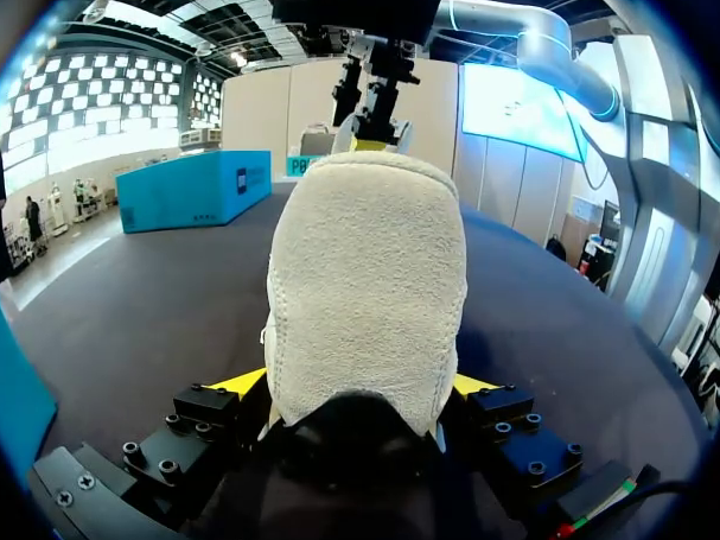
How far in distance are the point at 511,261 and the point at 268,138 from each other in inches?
102.57

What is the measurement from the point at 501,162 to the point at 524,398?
2.567m

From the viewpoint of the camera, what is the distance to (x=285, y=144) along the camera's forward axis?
2243 millimetres

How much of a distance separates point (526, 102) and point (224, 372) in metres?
2.213

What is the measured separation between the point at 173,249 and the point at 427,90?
7.527 feet

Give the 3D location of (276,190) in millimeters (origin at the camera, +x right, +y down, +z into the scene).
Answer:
(-283, -274, 799)

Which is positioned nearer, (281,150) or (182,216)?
(182,216)

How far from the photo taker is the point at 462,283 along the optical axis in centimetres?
6.9

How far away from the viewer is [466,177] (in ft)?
6.732

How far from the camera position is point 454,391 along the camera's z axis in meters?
0.079

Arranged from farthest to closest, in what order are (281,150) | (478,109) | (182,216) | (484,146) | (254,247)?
1. (281,150)
2. (484,146)
3. (478,109)
4. (182,216)
5. (254,247)

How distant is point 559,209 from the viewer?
2107 mm

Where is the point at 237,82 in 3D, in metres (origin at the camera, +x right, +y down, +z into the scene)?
(-1.302, -2.047, 1.908)

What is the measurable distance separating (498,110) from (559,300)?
195.7cm

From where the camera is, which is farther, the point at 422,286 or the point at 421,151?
the point at 421,151

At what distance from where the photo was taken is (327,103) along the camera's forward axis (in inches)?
78.68

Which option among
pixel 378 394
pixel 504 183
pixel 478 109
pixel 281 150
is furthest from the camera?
pixel 281 150

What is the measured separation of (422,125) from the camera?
1.915 metres

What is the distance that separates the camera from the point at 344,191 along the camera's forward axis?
0.064m

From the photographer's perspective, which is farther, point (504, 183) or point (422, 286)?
point (504, 183)

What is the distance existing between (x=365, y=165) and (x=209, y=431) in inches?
3.33

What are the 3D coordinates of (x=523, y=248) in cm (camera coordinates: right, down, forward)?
(31.7, -4.4, 41.1)

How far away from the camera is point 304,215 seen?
2.59 inches
